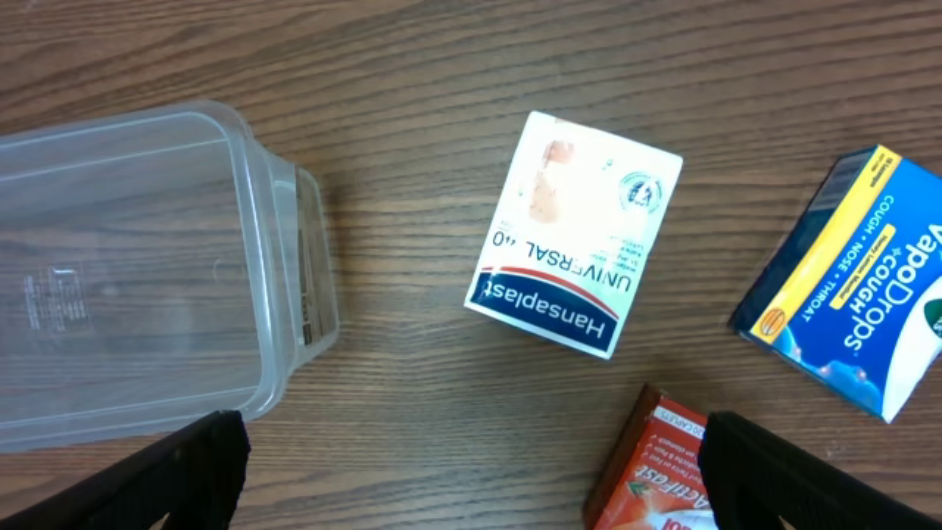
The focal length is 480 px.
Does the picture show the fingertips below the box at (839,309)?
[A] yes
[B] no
[A]
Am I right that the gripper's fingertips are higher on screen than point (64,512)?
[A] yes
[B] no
[A]
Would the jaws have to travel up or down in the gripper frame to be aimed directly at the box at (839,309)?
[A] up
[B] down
[B]
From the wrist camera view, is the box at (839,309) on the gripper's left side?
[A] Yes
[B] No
[B]
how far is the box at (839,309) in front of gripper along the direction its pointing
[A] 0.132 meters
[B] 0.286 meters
[A]
